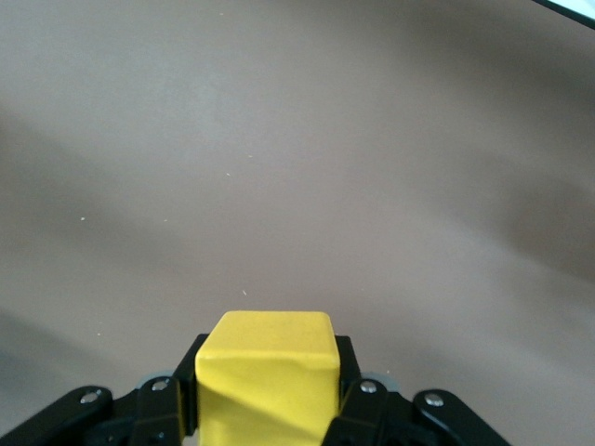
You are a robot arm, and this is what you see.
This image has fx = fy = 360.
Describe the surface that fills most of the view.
a plain, smooth greyish-beige surface
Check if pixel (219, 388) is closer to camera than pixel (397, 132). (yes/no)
Yes
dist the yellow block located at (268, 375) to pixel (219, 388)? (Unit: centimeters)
1.8cm
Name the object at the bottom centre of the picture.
a yellow block-like object
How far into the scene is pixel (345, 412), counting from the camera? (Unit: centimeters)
10.1cm
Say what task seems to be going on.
gripping and moving a yellow object
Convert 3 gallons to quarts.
12 quarts
